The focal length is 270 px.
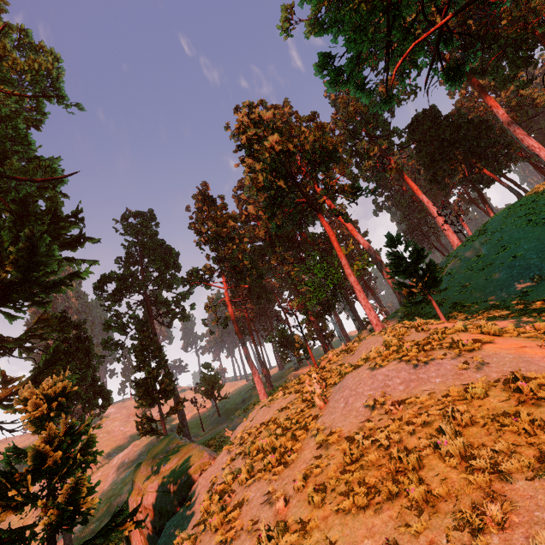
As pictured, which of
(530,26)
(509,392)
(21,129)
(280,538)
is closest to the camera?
(280,538)

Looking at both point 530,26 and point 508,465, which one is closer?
point 508,465

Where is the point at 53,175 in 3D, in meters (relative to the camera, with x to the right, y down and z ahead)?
(-18.95, -8.43, 23.67)

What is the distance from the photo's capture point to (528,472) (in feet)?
13.5

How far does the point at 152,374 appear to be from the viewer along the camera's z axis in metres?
28.5

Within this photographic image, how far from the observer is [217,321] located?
34077 mm

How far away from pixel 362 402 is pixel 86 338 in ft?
127

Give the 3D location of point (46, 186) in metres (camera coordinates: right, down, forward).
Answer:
(-23.35, -8.93, 28.28)

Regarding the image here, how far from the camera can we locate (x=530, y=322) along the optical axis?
11982mm

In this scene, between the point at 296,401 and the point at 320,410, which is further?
the point at 296,401

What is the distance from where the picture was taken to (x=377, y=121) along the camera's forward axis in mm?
43536

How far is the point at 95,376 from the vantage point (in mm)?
33192

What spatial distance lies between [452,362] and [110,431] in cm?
7793

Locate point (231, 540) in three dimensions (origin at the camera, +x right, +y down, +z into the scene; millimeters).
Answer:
(-968, 6362, 6521)

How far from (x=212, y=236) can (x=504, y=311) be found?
30.0 meters

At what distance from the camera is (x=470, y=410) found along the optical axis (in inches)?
226

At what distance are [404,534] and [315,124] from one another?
3880cm

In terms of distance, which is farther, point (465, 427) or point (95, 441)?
point (95, 441)

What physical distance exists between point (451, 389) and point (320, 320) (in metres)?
50.1

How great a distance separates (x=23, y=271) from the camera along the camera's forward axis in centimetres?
2245

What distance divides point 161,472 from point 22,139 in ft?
98.6

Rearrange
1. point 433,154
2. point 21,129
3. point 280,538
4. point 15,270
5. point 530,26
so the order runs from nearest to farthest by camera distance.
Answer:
1. point 280,538
2. point 15,270
3. point 21,129
4. point 530,26
5. point 433,154

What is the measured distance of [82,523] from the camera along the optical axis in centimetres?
891
